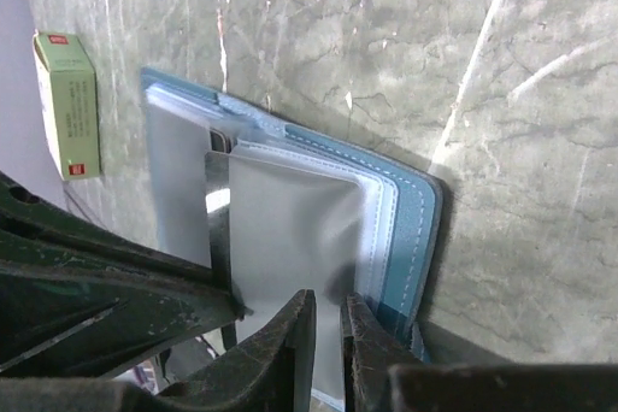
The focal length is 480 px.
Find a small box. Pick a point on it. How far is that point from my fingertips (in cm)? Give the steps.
Where the fingertips would meet: pixel (337, 297), depth ≈ 14.9 cm
Small box: pixel (64, 66), depth ≈ 36.0 cm
Forward = object depth - fingertip depth = 36.0 - 14.9 = 21.1 cm
Right of the fingertips ≈ -21.5 cm
Down from the fingertips ≈ -15.3 cm
Distance = √(forward² + right² + down²) = √(21.1² + (-21.5)² + (-15.3)²) = 33.8 cm
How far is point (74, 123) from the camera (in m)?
0.392
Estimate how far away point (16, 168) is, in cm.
60.6
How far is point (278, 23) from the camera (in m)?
0.158
